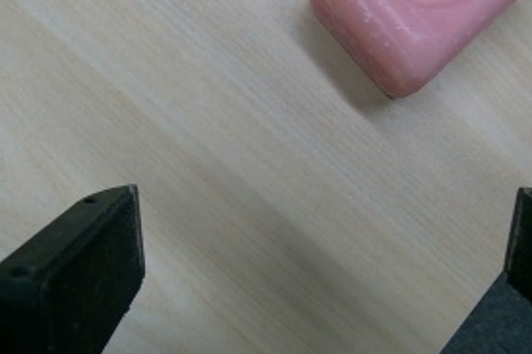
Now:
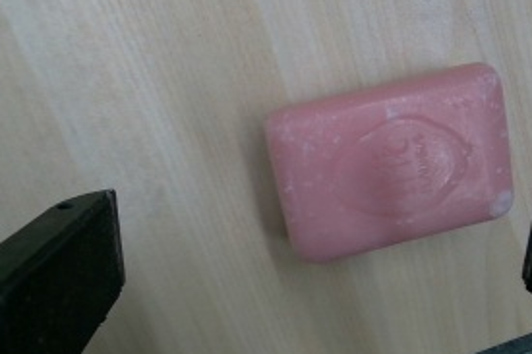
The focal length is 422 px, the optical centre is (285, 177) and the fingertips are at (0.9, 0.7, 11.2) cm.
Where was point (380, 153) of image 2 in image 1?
out of view
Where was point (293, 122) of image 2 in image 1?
out of view
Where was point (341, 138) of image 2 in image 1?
out of view
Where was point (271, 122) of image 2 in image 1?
out of view
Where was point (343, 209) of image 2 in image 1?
[423, 11]
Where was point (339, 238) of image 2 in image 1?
[433, 43]
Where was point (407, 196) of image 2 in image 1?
out of view
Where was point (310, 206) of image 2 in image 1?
[393, 19]
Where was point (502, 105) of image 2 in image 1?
out of view
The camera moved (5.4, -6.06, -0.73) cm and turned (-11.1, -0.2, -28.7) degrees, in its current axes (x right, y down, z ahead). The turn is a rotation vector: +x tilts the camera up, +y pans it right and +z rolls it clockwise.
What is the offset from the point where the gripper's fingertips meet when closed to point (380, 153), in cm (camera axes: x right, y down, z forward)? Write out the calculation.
In image 1: out of view, so can't triangulate
Estimated depth ≈ 13.0 cm
Right of the camera = (x − centre x) × depth ÷ focal length = (380 − 285) × 13.0 ÷ 422 = 2.9 cm
Down from the camera = (y − centre y) × depth ÷ focal length = (153 − 177) × 13.0 ÷ 422 = -0.7 cm
Offset = (right, down, depth) − fingertips = (2.9, -0.7, 13.0) − (0.9, 0.7, 11.2) = (2.0, -1.4, 1.8) cm
Between the fingers? no
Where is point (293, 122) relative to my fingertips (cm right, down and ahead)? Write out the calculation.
In image 1: out of view, so can't triangulate
Estimated depth ≈ 12.9 cm
Right of the camera = (x − centre x) × depth ÷ focal length = (293 − 285) × 12.9 ÷ 422 = 0.2 cm
Down from the camera = (y − centre y) × depth ÷ focal length = (122 − 177) × 12.9 ÷ 422 = -1.7 cm
Offset = (right, down, depth) − fingertips = (0.2, -1.7, 12.9) − (0.9, 0.7, 11.2) = (-0.7, -2.4, 1.7) cm
Between the fingers? no
